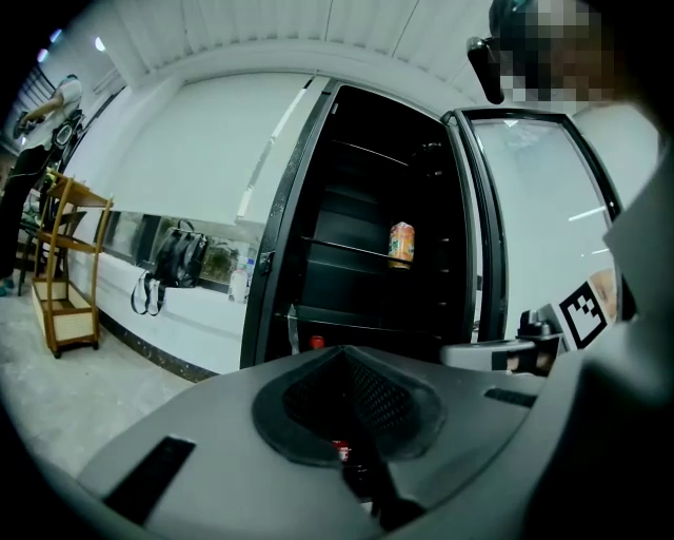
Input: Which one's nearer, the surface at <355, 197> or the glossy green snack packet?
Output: Not in the image.
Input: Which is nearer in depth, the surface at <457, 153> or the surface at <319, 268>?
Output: surface at <457, 153>
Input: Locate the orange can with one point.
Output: <401, 240>
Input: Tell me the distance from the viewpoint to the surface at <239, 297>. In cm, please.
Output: 61.7
